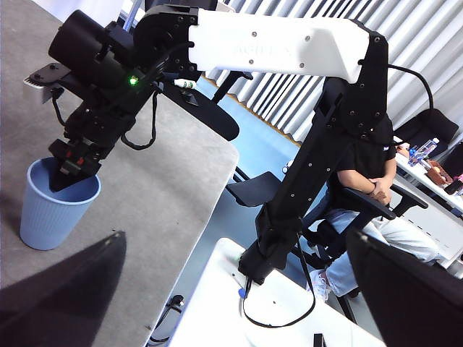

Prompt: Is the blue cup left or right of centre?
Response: Left.

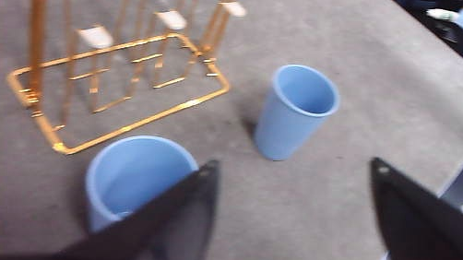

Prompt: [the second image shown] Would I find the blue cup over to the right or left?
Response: Right.

